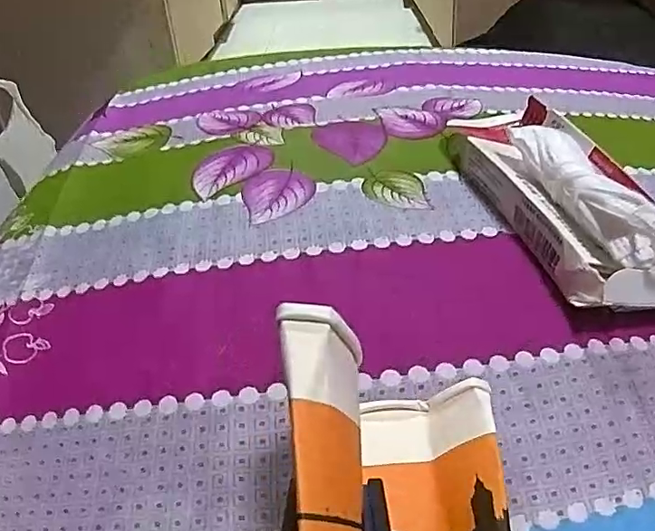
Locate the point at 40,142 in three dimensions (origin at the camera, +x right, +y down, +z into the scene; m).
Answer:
(-0.364, -0.170, 0.634)

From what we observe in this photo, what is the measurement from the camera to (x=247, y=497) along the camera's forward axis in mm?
144

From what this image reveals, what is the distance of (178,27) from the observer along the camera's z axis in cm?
162.1

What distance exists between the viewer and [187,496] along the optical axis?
14.5 cm

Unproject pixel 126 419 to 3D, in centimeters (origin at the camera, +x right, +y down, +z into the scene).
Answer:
(-6.6, 4.8, 16.8)

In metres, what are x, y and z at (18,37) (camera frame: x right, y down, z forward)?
(-0.454, -0.359, 0.689)

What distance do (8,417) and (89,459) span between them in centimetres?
4.3

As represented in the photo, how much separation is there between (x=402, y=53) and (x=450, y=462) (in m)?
0.341

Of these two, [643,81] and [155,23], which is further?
[155,23]

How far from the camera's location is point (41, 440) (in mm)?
163

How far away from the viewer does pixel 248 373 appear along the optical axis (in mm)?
178

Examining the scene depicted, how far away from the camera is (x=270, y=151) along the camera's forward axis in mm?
290

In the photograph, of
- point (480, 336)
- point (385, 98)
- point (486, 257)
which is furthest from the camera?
point (385, 98)

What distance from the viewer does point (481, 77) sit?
0.356m

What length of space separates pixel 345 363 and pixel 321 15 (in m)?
2.694

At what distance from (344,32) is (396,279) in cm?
227.7

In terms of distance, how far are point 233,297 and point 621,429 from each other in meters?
0.144

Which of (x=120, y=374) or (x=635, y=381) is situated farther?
(x=120, y=374)

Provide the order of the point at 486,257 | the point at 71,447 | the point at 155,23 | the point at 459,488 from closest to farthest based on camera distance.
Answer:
1. the point at 459,488
2. the point at 71,447
3. the point at 486,257
4. the point at 155,23

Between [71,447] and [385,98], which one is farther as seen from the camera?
[385,98]

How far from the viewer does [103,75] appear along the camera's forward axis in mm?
971

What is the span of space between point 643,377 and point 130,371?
0.177m

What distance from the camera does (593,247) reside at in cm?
18.1
